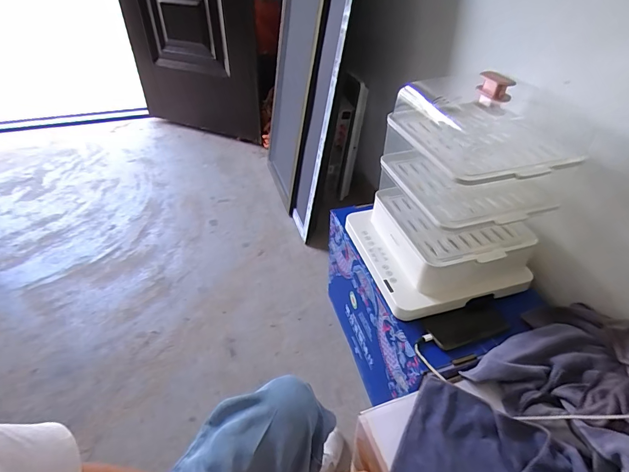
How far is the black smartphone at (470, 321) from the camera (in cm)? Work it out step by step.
Edge pixels: (432, 337), (500, 312)
True span across the line of sight ≈ 15.5 cm
Span in pixels = √((500 - 432)² + (337 - 312)²) = 72 px
Focal length ≈ 360 px
Distance from the camera = focal length · true span / span in pixels = 360 · 15.5 / 72 = 77.5 cm
